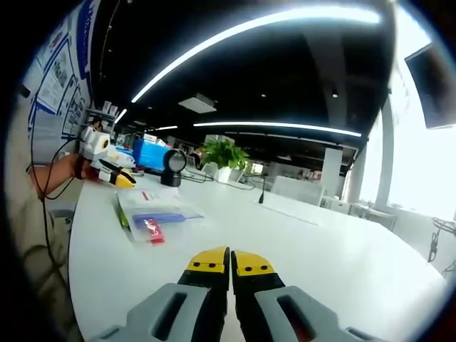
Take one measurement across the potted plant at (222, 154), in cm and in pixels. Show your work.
Real size: about 25.9 cm
Edge pixels: (211, 140), (233, 168)
Size in the image = sqrt((233 - 211)^2 + (168 - 140)^2) = 36 px
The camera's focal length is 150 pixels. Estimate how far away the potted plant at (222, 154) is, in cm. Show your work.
Depth = focal length * real size / size in the image = 150 * 25.9 / 36 = 107.9 cm
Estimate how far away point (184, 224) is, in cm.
24.5
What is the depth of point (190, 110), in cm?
481.3
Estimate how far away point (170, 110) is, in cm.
480.4
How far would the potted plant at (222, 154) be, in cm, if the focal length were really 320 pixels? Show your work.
Depth = focal length * real size / size in the image = 320 * 25.9 / 36 = 230.2 cm
